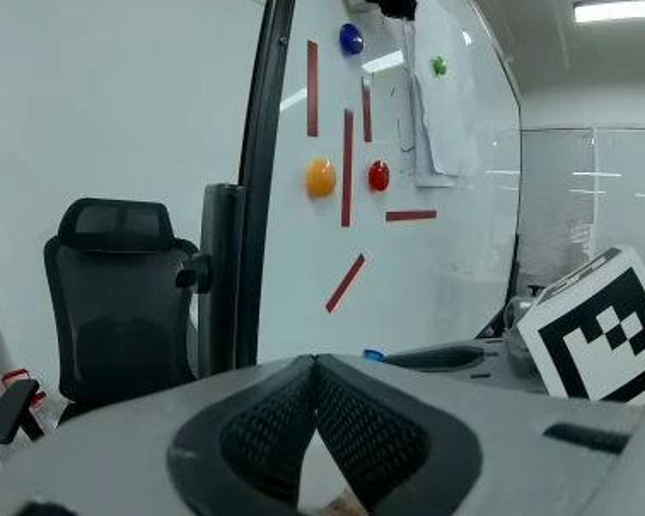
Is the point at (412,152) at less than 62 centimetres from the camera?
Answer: Yes
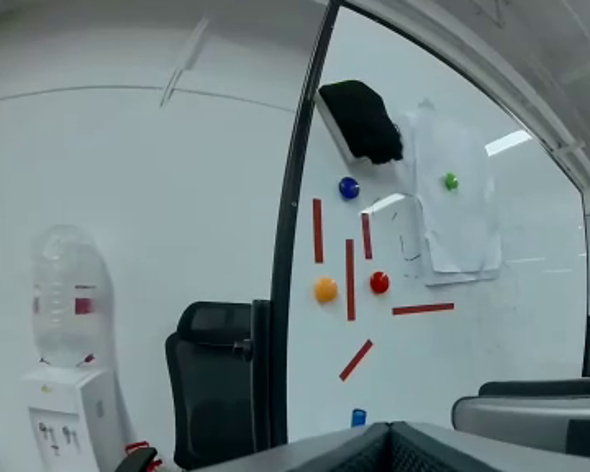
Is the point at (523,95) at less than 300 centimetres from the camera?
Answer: Yes
